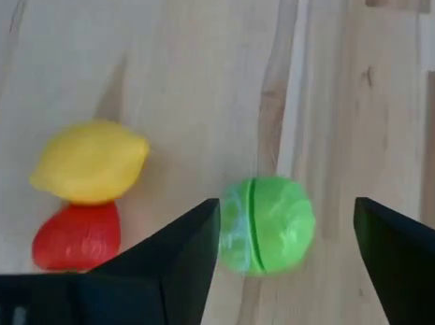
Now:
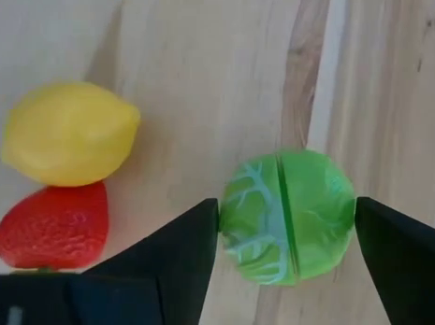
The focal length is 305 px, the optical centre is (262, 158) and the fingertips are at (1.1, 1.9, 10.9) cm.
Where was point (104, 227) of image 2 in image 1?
[116, 236]
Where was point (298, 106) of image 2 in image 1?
[270, 136]
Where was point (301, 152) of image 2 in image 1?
[272, 177]
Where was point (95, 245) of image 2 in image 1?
[110, 251]
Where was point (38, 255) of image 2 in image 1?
[65, 259]
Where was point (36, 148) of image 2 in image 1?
[68, 175]
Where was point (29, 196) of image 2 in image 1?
[57, 213]
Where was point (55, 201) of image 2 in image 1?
[78, 217]
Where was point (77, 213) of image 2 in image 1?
[95, 226]
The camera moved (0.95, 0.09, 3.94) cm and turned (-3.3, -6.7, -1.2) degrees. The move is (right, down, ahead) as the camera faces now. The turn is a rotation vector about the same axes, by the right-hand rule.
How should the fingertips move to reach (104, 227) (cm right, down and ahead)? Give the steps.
In image 1: (116, 236)
Lens distortion: small
Without the rotation = (116, 236) rotated by (3.3, 6.7, 1.2) degrees = (158, 212)
Parallax in x = 158 - 104 = 54 px
Pixels from centre = 158 - 262 = -104 px
Depth = (focal length * move right - pixels from centre * move ahead) / parallax = (305 * 0.95 - (-104) * 3.94) / 54 = (289.75 - (-409.76)) / 54 = 699.51 / 54 = 13.0 cm
Right of the camera = (x - centre x) * depth / focal length = (104 - 262) * 13.0 / 305 = -6.7 cm
Down from the camera = (y - centre y) * depth / focal length = (227 - 158) * 13.0 / 305 = 2.9 cm
Offset = (right, down, depth) - fingertips = (-6.7, 2.9, 13.0) - (1.1, 1.9, 10.9) = (-7.8, 1.0, 2.1) cm
Between the fingers? no
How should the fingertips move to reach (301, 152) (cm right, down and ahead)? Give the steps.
In image 1: (272, 177)
Lens distortion: small
Without the rotation = (272, 177) rotated by (3.3, 6.7, 1.2) degrees = (308, 160)
Parallax in y = 160 - 152 = 8 px, too small to triangulate
Depth ~ 11.5 cm
Right of the camera = (x - centre x) * depth / focal length = (301 - 262) * 11.5 / 305 = 1.5 cm
Down from the camera = (y - centre y) * depth / focal length = (152 - 158) * 11.5 / 305 = -0.2 cm
Offset = (right, down, depth) - fingertips = (1.5, -0.2, 11.5) - (1.1, 1.9, 10.9) = (0.4, -2.1, 0.6) cm
Between the fingers? maybe
